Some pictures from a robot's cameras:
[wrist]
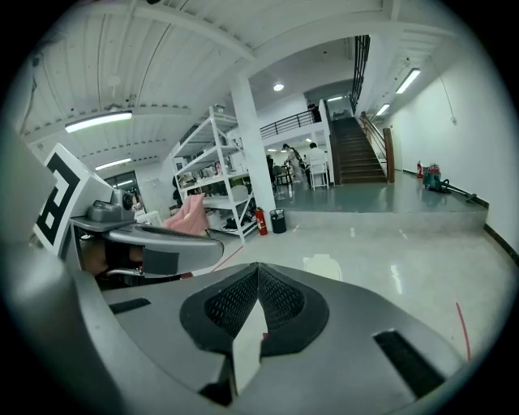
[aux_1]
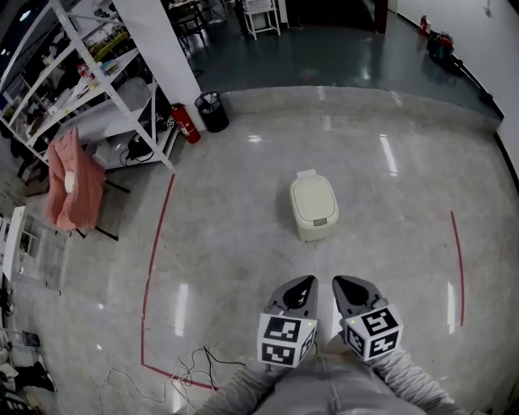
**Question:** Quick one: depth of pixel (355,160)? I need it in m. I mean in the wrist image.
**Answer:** 2.93 m.

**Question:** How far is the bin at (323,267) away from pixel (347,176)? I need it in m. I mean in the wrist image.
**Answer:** 3.09 m.

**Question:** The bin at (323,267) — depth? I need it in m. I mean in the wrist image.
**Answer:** 0.61 m.

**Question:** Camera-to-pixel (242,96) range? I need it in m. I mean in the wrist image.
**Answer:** 1.47 m.

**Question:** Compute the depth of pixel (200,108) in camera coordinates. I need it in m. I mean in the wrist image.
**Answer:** 2.11 m.

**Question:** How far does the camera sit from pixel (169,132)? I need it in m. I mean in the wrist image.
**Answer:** 2.76 m.

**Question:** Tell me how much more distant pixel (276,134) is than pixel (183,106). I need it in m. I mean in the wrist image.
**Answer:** 5.01 m.

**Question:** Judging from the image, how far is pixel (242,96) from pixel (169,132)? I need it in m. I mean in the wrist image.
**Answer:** 2.71 m.

